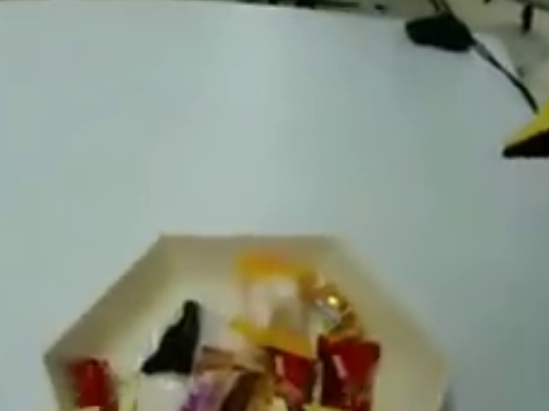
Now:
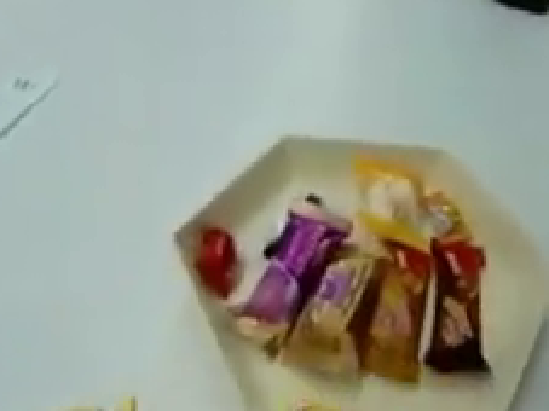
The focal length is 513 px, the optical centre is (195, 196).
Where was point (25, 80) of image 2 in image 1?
out of view
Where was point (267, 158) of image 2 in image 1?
[144, 261]
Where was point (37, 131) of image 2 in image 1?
out of view
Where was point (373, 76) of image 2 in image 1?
[272, 147]
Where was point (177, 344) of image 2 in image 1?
out of view
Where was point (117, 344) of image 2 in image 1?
out of view
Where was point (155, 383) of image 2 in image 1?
out of view
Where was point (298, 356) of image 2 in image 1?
out of view
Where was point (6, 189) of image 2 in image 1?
out of view
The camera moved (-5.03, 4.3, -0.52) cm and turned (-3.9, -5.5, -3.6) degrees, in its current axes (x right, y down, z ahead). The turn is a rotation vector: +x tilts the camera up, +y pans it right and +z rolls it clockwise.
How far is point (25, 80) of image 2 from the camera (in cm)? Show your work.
Match in image 1: out of view, so can't triangulate
Depth ≈ 49.0 cm
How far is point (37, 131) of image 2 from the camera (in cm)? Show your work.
Match in image 1: out of view, so can't triangulate
Depth ≈ 42.2 cm
